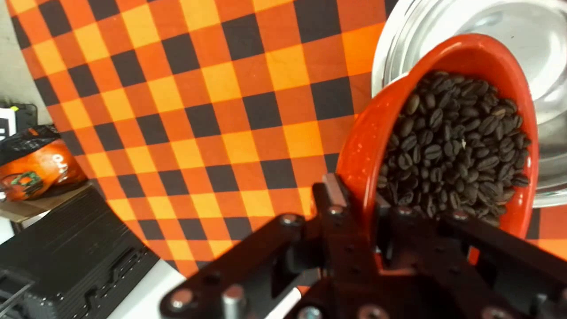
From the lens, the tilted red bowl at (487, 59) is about 18cm away.
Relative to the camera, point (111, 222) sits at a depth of 136cm.
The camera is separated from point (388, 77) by 25cm.
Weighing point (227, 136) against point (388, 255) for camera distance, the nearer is point (388, 255).
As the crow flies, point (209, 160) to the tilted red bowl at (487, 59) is 33cm.
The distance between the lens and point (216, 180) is 44cm.
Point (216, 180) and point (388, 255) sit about 34cm from each other.
